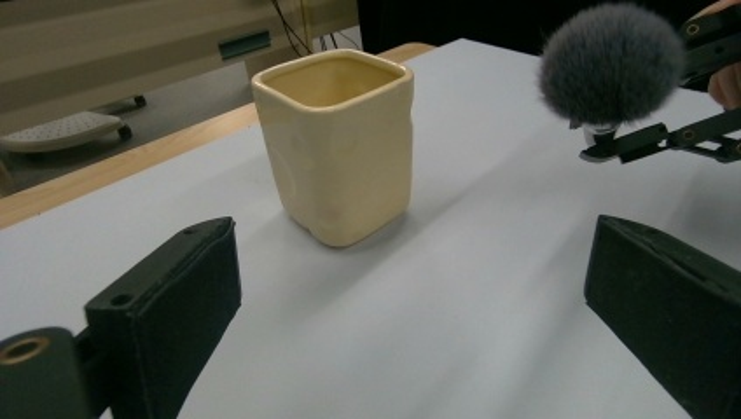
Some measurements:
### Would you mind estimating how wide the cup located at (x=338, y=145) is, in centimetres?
9.6 cm

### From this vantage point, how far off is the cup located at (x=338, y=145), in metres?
0.211 m

